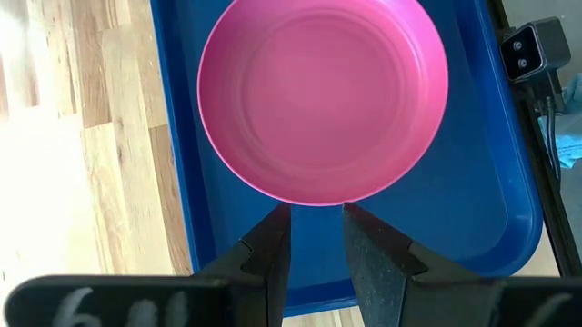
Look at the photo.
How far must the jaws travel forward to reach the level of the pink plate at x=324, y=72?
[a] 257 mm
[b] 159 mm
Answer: a
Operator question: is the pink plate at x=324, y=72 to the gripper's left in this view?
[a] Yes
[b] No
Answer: b
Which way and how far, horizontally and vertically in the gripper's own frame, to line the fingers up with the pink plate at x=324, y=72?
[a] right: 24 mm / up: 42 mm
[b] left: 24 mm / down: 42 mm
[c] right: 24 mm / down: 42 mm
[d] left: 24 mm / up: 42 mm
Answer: a
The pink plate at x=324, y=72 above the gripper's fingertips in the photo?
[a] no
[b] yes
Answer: b
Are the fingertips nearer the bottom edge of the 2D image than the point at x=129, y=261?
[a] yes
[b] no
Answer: b
